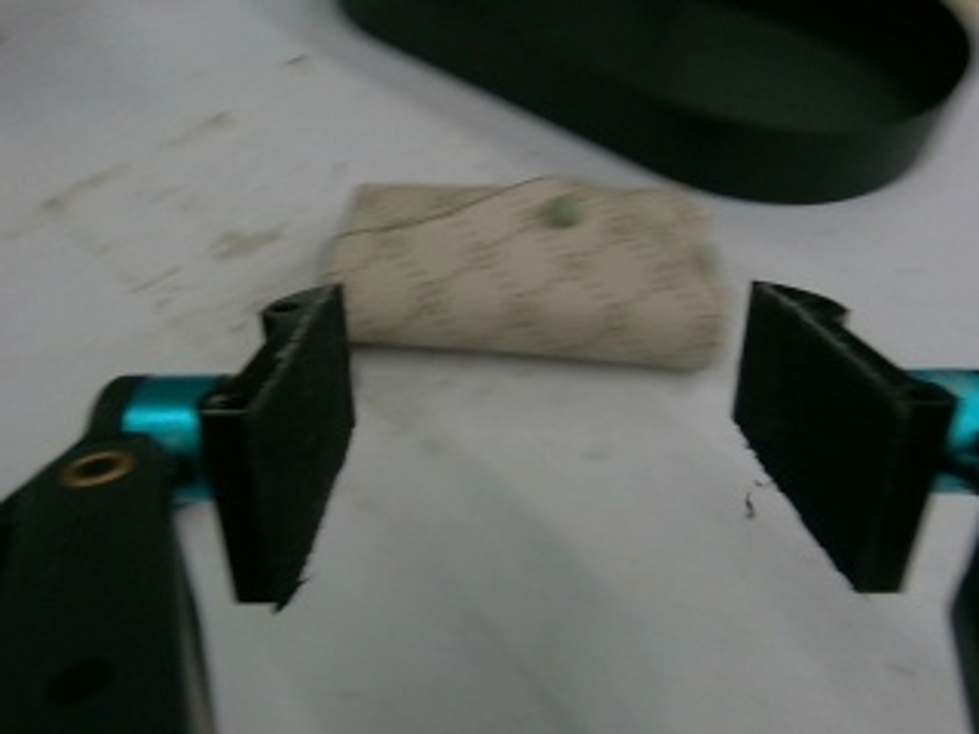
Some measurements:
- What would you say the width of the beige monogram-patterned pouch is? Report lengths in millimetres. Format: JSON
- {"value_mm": 49}
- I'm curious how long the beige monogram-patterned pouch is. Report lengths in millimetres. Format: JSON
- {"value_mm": 100}
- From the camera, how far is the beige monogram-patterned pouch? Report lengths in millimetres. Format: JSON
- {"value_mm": 173}
